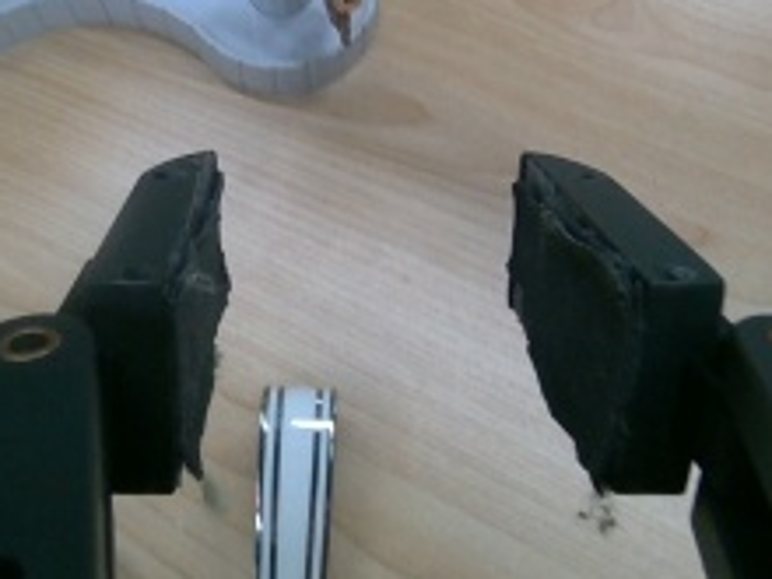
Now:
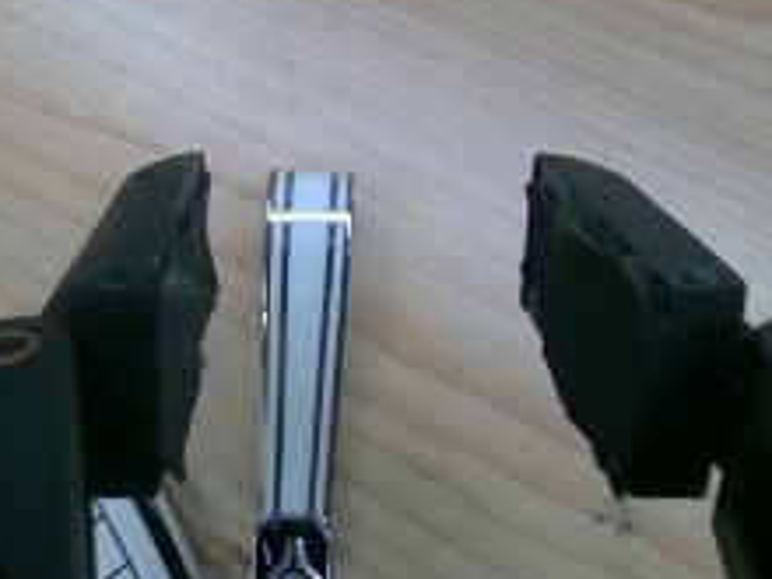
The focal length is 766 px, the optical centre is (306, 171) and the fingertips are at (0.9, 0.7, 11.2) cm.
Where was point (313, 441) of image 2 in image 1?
out of view
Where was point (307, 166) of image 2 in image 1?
[297, 377]
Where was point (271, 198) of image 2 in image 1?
[265, 410]
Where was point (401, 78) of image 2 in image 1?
[379, 299]
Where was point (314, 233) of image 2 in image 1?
[302, 439]
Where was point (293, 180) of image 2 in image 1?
[283, 395]
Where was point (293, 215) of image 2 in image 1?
[283, 423]
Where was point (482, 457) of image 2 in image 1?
out of view
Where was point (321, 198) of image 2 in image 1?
[308, 409]
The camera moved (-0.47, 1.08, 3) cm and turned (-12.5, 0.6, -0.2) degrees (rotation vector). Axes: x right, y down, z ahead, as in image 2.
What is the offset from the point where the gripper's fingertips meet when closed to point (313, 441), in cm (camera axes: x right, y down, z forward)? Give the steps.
Same point in image 1: out of view, so can't triangulate
Depth: about 15.5 cm
Right of the camera = (x - centre x) * depth / focal length = (313 - 306) * 15.5 / 766 = 0.1 cm
Down from the camera = (y - centre y) * depth / focal length = (441 - 171) * 15.5 / 766 = 5.5 cm
From the fingertips = (right, down, depth) - fingertips = (0.1, 5.5, 15.5) - (0.9, 0.7, 11.2) = (-0.8, 4.8, 4.3) cm
Between the fingers? no
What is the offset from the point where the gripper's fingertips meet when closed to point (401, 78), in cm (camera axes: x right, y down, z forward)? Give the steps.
Same point in image 1: (379, 299)
Lens distortion: small
With the camera's turn undone = (379, 299) rotated by (12.5, -0.6, 0.2) degrees = (370, 131)
Disparity in y = 131 - 78 = 53 px
Pixels from centre = 131 - 171 = -40 px
Depth = (focal length * move down - pixels from centre * move ahead) / disparity = (766 * 1.08 - (-40) * 3) / 53 = (827.28 - (-120)) / 53 = 947.28 / 53 = 17.9 cm
Right of the camera = (x - centre x) * depth / focal length = (401 - 306) * 17.9 / 766 = 2.2 cm
Down from the camera = (y - centre y) * depth / focal length = (78 - 171) * 17.9 / 766 = -2.2 cm
From the fingertips = (right, down, depth) - fingertips = (2.2, -2.2, 17.9) - (0.9, 0.7, 11.2) = (1.3, -2.9, 6.7) cm
Between the fingers? no
